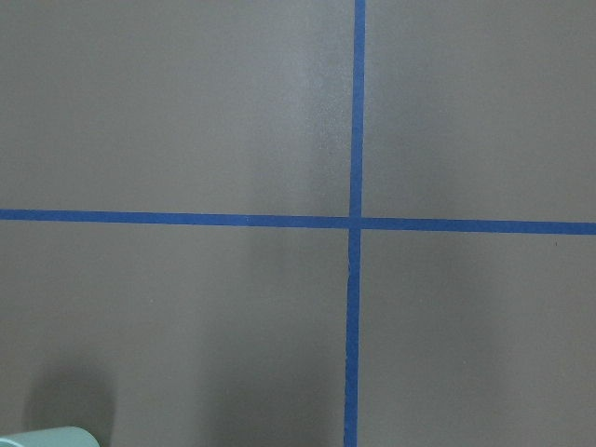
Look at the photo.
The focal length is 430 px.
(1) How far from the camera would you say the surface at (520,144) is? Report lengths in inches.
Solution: 14.5 in
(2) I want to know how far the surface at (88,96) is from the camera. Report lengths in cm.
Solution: 41.9 cm
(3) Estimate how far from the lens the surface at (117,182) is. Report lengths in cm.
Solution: 39.5 cm
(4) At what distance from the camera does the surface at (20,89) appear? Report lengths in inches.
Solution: 16.9 in
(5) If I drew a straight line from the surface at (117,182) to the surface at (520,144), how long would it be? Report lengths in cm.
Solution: 35.8 cm
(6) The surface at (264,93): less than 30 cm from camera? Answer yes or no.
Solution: no
